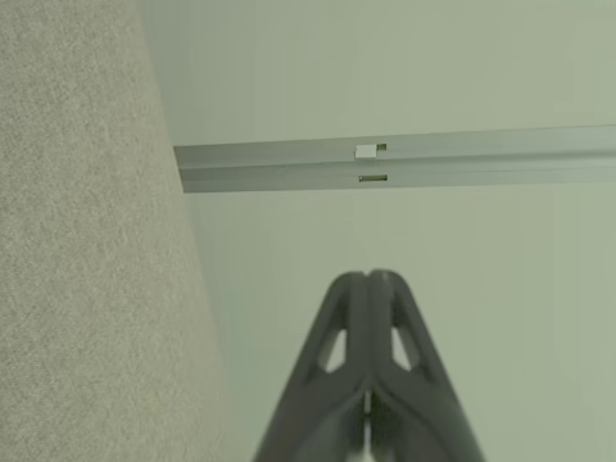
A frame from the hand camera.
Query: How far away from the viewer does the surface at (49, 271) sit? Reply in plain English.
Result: Somewhere near 24.9 cm.
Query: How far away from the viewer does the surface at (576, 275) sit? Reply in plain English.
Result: Somewhere near 73.9 cm.
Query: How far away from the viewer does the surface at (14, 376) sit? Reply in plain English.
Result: Somewhere near 22.3 cm.
